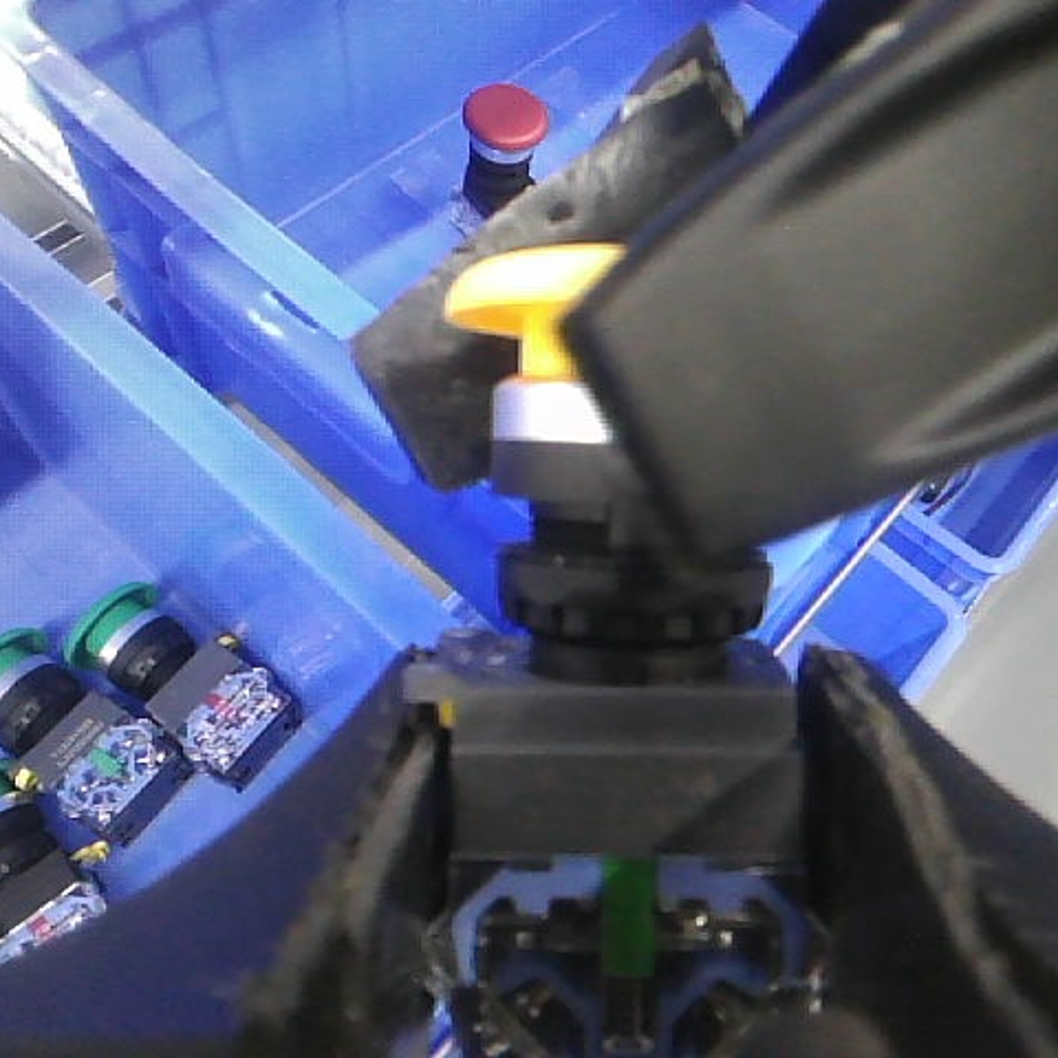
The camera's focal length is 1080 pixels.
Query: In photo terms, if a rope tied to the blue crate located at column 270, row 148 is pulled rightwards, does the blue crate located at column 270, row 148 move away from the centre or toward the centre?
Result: Toward the centre.
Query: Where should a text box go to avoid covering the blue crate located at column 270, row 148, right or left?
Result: Right.
